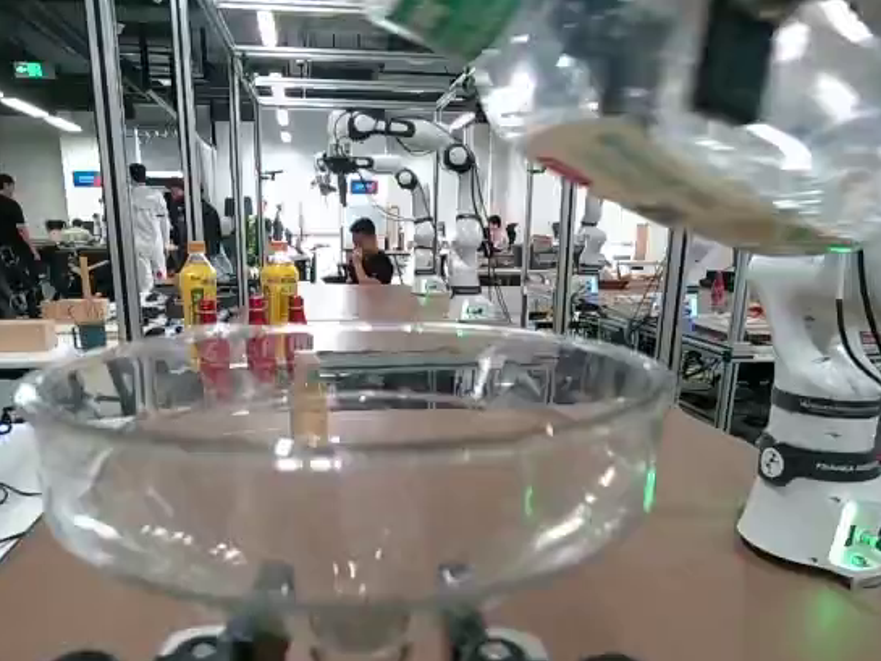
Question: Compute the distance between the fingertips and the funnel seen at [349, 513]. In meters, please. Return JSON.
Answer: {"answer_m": 0.076}

